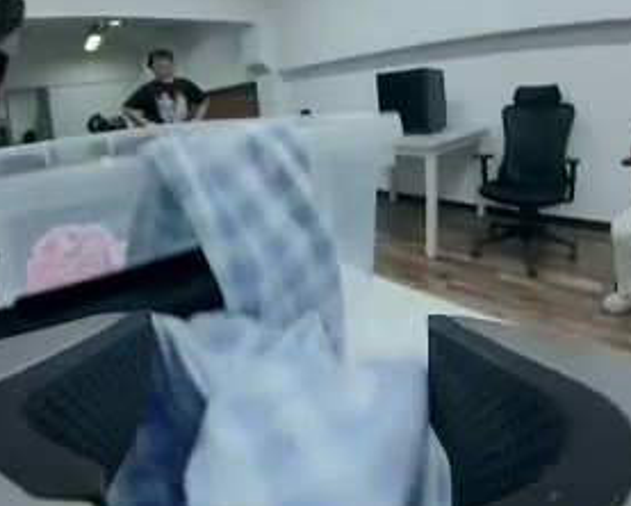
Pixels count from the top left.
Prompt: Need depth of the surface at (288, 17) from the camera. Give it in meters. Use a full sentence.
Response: The estimated depth of the surface at (288, 17) from the camera is 3.348m.

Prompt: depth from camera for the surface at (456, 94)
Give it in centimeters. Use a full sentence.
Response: In this image, the depth of the surface at (456, 94) is roughly 256.5cm.

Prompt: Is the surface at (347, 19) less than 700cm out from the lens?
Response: yes

